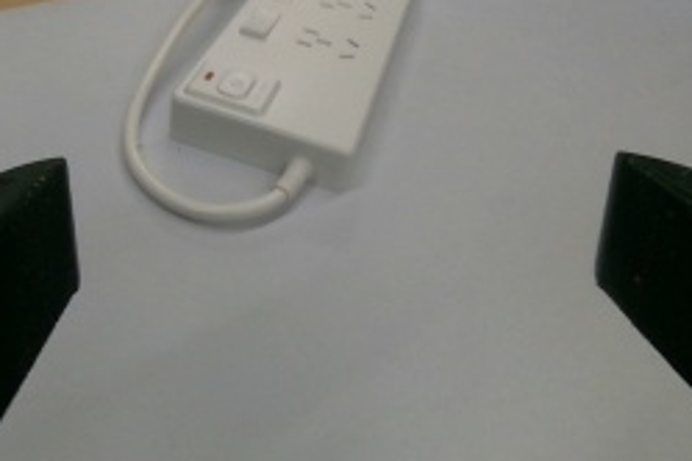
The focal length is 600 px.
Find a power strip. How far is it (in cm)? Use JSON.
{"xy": [273, 98], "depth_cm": 27.8}
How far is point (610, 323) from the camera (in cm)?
23.6
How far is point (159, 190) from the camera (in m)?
0.253
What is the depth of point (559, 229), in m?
0.271
